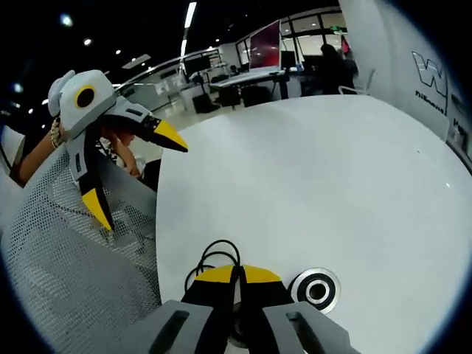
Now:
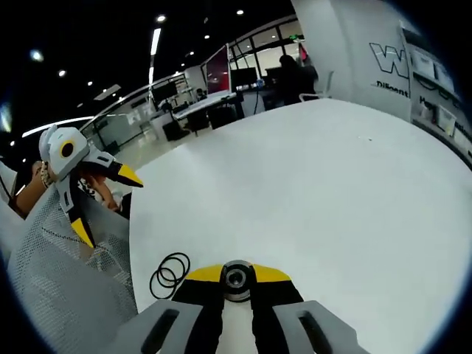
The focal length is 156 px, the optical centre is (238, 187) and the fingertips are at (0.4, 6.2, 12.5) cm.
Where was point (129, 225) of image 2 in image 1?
[156, 198]
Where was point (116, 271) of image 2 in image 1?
[135, 253]
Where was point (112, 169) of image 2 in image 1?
[146, 126]
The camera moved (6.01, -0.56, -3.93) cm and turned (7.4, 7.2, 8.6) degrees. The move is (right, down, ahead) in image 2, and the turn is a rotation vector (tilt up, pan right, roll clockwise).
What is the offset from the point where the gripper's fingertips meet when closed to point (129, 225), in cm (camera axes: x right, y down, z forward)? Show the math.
Same point in image 1: (156, 198)
Lens distortion: too large to triangulate
Depth ≈ 24.8 cm
Right of the camera ≈ -21.5 cm
Down from the camera ≈ 7.5 cm
Offset = (right, down, depth) − fingertips = (-21.5, 7.5, 24.8) − (0.4, 6.2, 12.5) = (-21.9, 1.3, 12.3) cm
Would the fingertips close on that exact spot? no
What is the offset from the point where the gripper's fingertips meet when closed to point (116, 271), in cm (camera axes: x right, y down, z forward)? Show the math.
Same point in image 1: (135, 253)
Lens distortion: too large to triangulate
Depth ≈ 16.4 cm
Right of the camera ≈ -19.5 cm
Down from the camera ≈ 13.5 cm
Offset = (right, down, depth) − fingertips = (-19.5, 13.5, 16.4) − (0.4, 6.2, 12.5) = (-19.9, 7.3, 3.9) cm
Would the fingertips close on that exact spot? no
